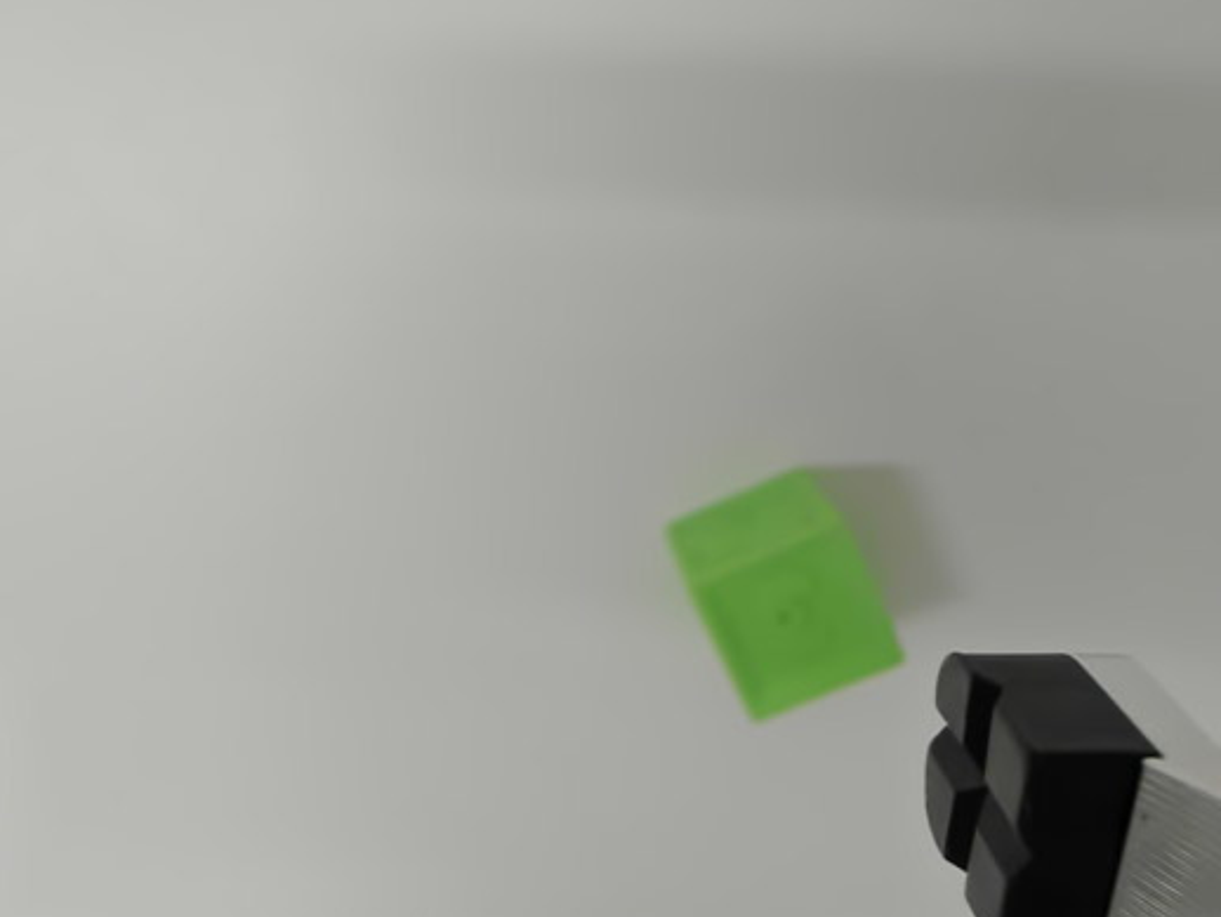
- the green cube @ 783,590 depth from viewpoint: 0.383 m
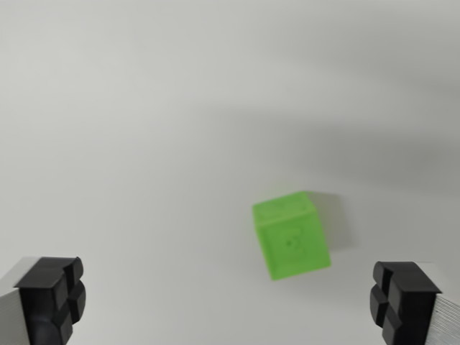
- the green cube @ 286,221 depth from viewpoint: 0.305 m
